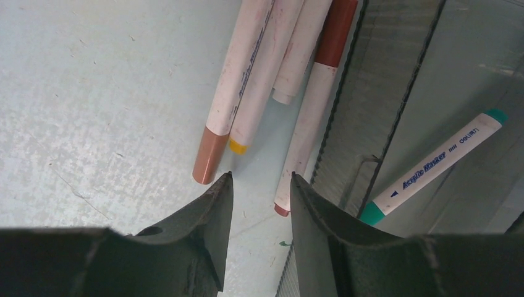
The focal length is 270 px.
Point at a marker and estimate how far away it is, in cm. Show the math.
Pixel: (486, 124)
Opposite edges: (426, 157), (438, 174)
Span in pixels = √((438 - 426)² + (174 - 157)²) = 21 px
Real span ≈ 1.3 cm
Depth = focal length × real span / span in pixels = 270 × 1.3 / 21 = 16.7 cm
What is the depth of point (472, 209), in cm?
20.2
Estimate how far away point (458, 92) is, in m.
0.166
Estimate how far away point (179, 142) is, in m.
0.141
